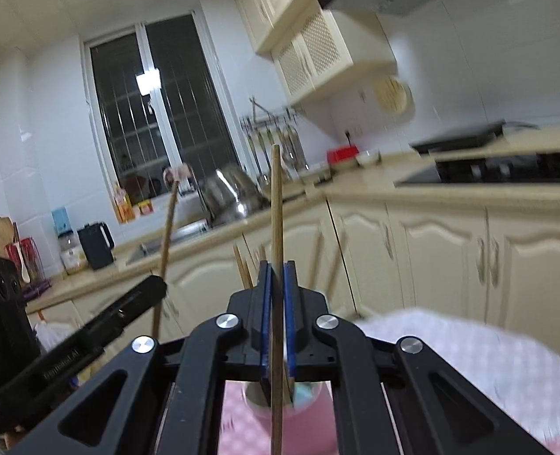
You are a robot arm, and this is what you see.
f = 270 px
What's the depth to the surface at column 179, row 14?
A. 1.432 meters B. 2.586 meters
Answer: A.
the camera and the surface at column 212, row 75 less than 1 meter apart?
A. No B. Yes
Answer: A.
